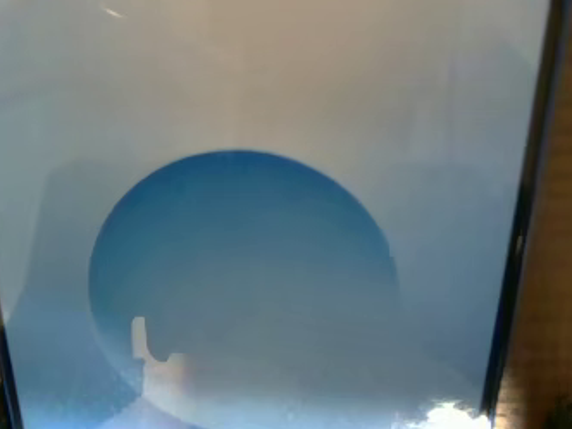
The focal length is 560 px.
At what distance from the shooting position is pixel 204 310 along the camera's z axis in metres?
0.077

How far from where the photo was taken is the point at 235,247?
0.243ft

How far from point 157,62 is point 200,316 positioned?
0.034m

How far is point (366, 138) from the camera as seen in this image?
0.226ft

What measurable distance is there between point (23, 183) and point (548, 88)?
0.219 ft

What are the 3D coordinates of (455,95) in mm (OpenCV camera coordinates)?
(20, -14, 67)

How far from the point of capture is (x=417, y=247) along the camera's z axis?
7.4 centimetres

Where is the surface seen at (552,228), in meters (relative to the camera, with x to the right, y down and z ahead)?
(0.039, 0.002, 0.082)

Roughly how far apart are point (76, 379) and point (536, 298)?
2.78 inches

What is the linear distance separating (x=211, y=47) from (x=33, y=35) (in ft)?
0.068

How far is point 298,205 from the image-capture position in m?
0.072

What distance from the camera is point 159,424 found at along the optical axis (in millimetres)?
83

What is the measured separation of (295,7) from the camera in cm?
6.4

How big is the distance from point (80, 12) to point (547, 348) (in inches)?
3.25

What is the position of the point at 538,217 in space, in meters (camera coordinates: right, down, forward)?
(0.037, 0.001, 0.081)

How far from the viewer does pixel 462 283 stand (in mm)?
76

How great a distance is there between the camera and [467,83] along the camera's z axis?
67 mm
